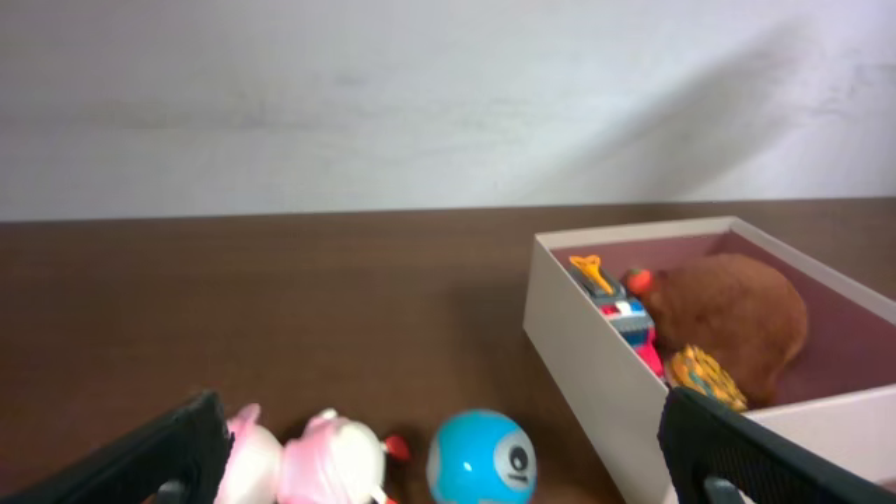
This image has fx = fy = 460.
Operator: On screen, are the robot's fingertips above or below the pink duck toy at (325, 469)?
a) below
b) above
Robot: b)
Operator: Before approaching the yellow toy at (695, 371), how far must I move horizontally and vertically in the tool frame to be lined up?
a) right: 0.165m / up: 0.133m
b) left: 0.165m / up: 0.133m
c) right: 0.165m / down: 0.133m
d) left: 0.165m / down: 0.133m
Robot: c)
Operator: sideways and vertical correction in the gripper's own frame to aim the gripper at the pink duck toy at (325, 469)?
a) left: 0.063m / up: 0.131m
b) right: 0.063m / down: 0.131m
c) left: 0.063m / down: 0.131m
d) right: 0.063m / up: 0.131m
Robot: c)
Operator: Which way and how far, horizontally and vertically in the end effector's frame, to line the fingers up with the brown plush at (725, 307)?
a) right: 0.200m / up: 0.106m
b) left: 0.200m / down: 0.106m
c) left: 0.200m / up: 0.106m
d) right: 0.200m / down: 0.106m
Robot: d)
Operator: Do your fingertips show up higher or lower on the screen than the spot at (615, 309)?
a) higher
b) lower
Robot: b)
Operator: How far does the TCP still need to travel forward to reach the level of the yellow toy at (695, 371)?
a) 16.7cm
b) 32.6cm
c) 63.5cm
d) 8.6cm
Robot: a)
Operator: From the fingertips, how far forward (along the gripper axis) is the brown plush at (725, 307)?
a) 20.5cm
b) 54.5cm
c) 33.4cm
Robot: a)
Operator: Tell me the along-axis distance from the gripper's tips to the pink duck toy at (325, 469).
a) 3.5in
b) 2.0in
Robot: a)
